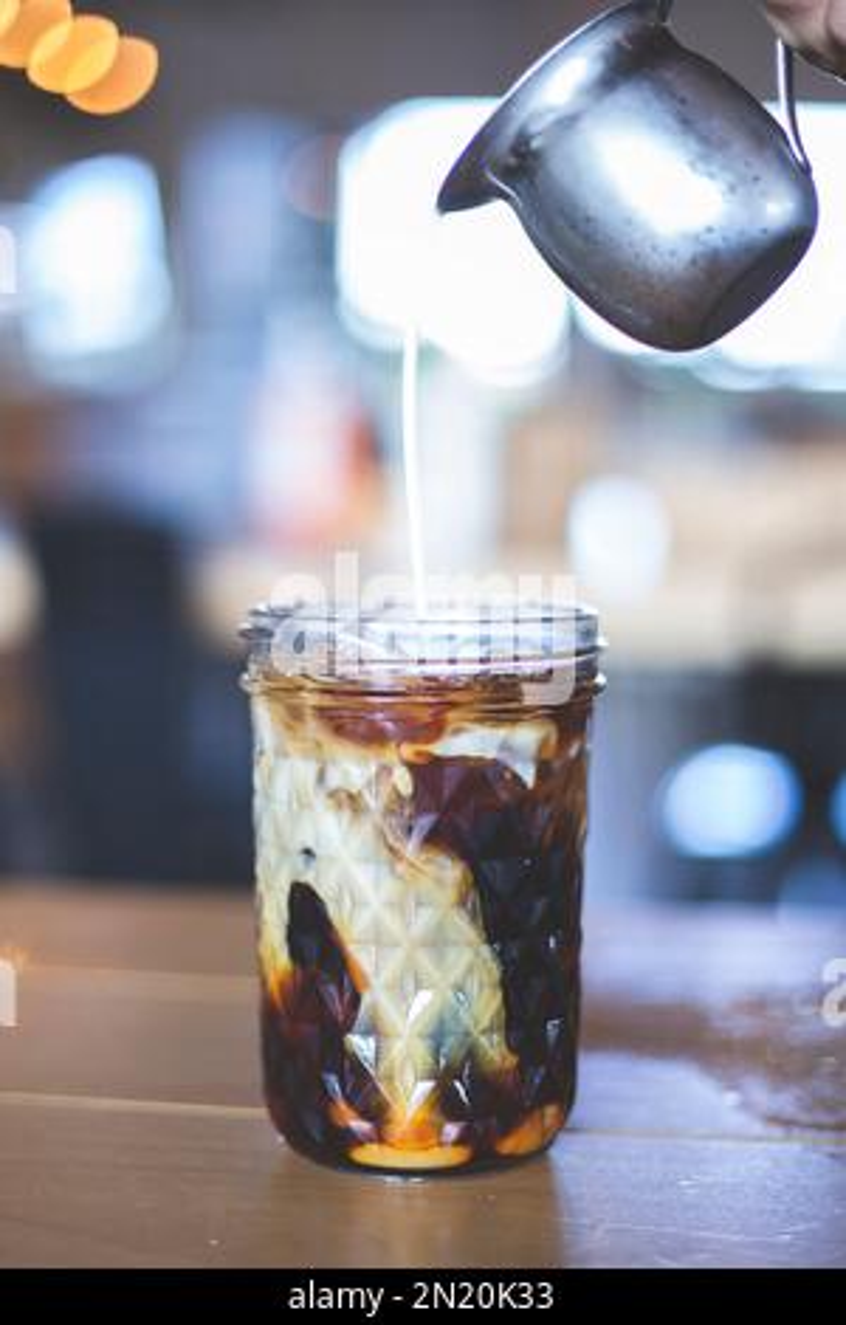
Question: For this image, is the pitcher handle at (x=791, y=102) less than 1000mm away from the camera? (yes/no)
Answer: Yes.

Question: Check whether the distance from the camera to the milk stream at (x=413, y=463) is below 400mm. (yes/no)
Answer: No.

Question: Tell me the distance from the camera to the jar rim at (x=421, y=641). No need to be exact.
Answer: Roughly 532mm.

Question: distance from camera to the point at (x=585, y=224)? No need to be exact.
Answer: Roughly 546mm.

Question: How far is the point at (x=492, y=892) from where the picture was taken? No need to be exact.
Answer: Roughly 536mm.

